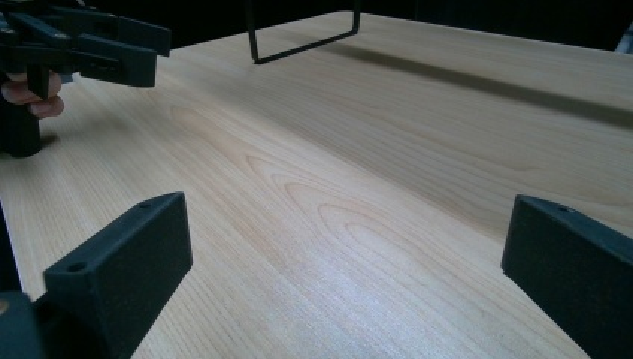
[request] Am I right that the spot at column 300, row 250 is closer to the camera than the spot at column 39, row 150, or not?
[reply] yes
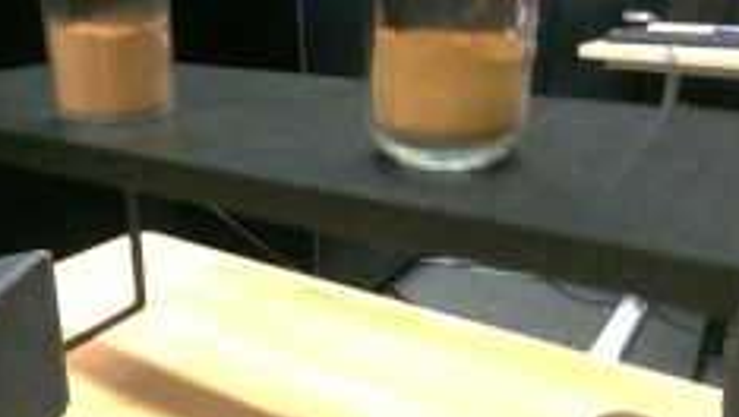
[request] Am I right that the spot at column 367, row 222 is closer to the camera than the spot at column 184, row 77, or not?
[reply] yes
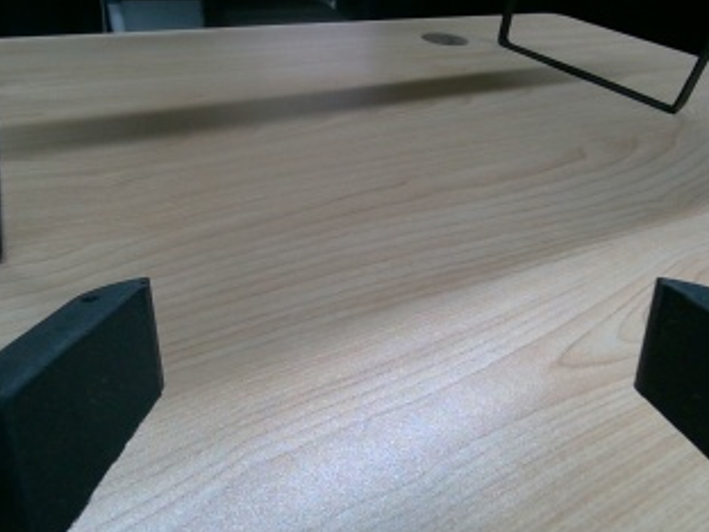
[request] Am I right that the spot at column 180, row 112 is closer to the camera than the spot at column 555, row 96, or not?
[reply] yes
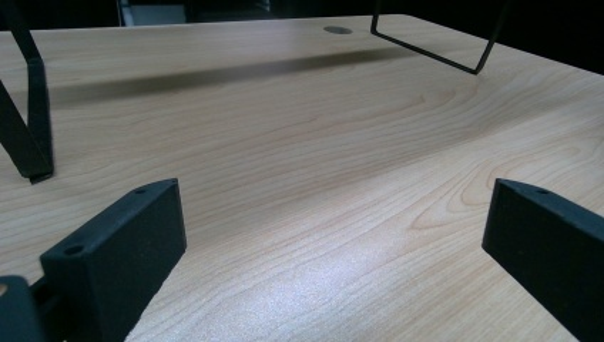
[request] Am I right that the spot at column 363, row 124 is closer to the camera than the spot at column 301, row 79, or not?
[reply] yes
